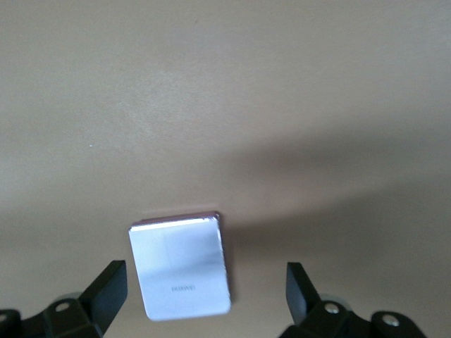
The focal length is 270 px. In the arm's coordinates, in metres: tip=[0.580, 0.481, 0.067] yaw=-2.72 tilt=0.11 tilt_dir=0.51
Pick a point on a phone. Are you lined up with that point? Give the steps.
Phone: at (177, 250)
Where the gripper would land: (220, 236)
Gap right in the image ≈ -0.034 m
Gap up in the image ≈ -0.013 m
Image right, in the arm's axes = (cos(yaw), sin(yaw)) = (cos(-2.72), sin(-2.72)) = (-0.912, -0.409)
Image up, in the arm's axes = (-sin(yaw), cos(yaw)) = (0.409, -0.912)
Move = gap right × image right + gap up × image up = -0.034 × (-0.912, -0.409) + (-0.013) × (0.409, -0.912) = (0.026, 0.026) m
Target = tip + move = (0.580, 0.481) + (0.026, 0.026) = (0.606, 0.507) m
Length of the move = √(0.026² + 0.026²) = 0.037 m
Lined up (within 0.02 m)? 0.037 ≥ 0.02, so no
